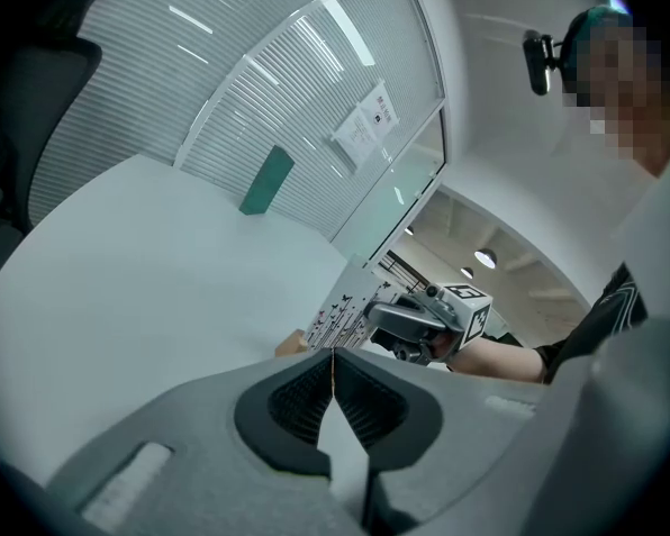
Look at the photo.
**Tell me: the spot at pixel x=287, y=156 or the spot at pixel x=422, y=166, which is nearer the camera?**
spot at pixel x=287, y=156

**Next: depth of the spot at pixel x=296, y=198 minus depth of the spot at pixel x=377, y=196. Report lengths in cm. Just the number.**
-44.4

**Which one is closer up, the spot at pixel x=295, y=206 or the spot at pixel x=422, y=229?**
spot at pixel x=295, y=206

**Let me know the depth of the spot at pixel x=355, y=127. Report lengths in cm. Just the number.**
80.9

